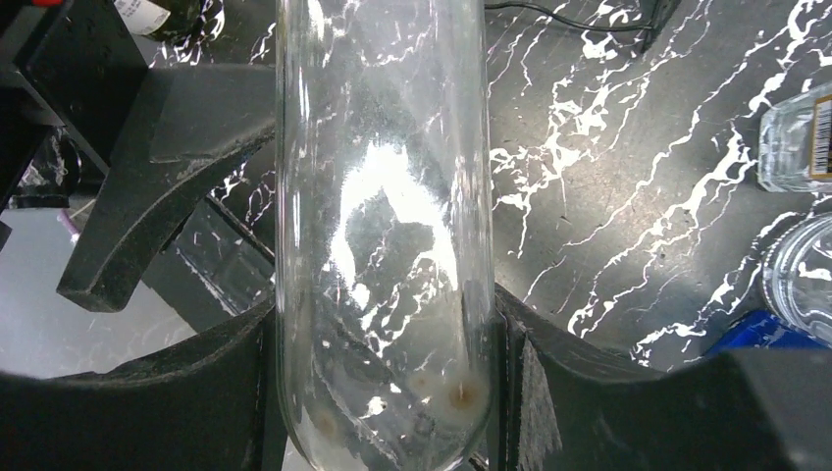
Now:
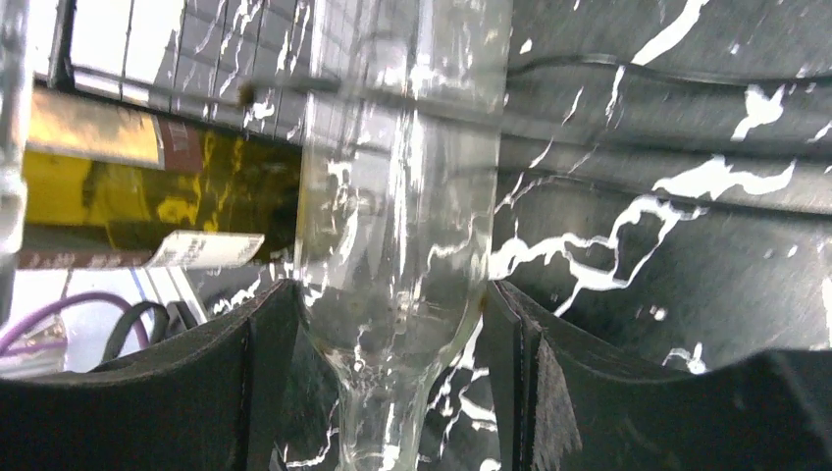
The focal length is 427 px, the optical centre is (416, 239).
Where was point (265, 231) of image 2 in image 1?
[170, 8]
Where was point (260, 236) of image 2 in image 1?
[168, 12]
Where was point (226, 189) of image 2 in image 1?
out of view
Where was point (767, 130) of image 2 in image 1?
out of view
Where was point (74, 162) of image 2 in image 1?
out of view
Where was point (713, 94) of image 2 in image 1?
out of view
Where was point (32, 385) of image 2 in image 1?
on the gripper
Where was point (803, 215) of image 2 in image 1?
out of view
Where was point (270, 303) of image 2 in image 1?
on the gripper
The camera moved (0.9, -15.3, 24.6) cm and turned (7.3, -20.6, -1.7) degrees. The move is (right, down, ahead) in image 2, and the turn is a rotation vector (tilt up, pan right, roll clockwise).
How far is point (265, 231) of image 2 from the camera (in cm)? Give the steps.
Match in image 1: (170, 8)
Lens distortion: small
Without the rotation = (170, 8) rotated by (-7.3, 20.6, 1.7) degrees = (358, 92)
Disparity in y = 92 − 231 = -139 px
Pixels from centre = 92 − 239 = -147 px
Depth = (focal length × move down − pixels from centre × move ahead) ÷ disparity = (427 × (-15.3) − (-147) × 24.6) ÷ (-139) = (-6533.1 − (-3616.2)) ÷ (-139) = -2916.9 ÷ (-139) = 21.0 cm
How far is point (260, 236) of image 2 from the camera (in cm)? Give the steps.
Match in image 1: (168, 12)
Lens distortion: small
Without the rotation = (168, 12) rotated by (-7.3, 20.6, 1.7) degrees = (356, 96)
Disparity in y = 96 − 236 = -140 px
Pixels from centre = 96 − 239 = -143 px
Depth = (focal length × move down − pixels from centre × move ahead) ÷ disparity = (427 × (-15.3) − (-143) × 24.6) ÷ (-140) = (-6533.1 − (-3517.8)) ÷ (-140) = -3015.3 ÷ (-140) = 21.5 cm
